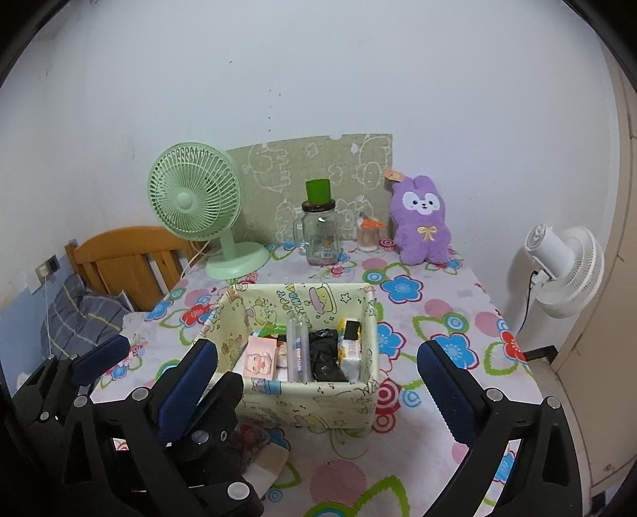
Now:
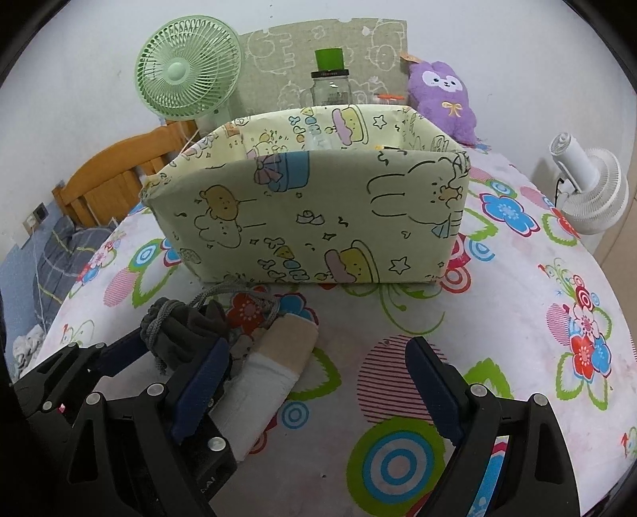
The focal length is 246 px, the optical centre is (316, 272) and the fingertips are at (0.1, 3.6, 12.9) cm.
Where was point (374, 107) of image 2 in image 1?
[342, 286]
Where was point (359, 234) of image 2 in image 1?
[312, 411]
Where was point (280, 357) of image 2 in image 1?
[267, 467]
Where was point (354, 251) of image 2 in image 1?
[311, 416]
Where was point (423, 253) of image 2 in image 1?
[354, 418]
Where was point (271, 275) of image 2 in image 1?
[263, 419]
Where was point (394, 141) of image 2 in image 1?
[357, 312]
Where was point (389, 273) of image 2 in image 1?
[334, 425]
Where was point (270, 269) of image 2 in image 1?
[262, 417]
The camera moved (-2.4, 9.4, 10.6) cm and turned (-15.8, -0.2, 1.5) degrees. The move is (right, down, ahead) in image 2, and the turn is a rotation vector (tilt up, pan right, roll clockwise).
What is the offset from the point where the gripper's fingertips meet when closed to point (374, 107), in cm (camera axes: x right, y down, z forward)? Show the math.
Same point in image 1: (342, 286)
Lens distortion: too large to triangulate
Estimated depth ≈ 19.6 cm
Right of the camera ≈ 5.7 cm
Down from the camera ≈ -16.2 cm
Offset = (right, down, depth) − fingertips = (5.7, -16.2, 19.6) − (0.1, 3.6, 12.9) = (5.6, -19.8, 6.7) cm
Would the fingertips close on that exact spot? no
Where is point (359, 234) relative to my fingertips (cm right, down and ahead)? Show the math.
Same point in image 1: (312, 411)
Lens distortion: too large to triangulate
Estimated depth ≈ 13.5 cm
Right of the camera = (x − centre x) × depth ÷ focal length = (359 − 316) × 13.5 ÷ 246 = 2.4 cm
Down from the camera = (y − centre y) × depth ÷ focal length = (234 − 272) × 13.5 ÷ 246 = -2.1 cm
Offset = (right, down, depth) − fingertips = (2.4, -2.1, 13.5) − (0.1, 3.6, 12.9) = (2.3, -5.7, 0.6) cm
Would the fingertips close on that exact spot? no
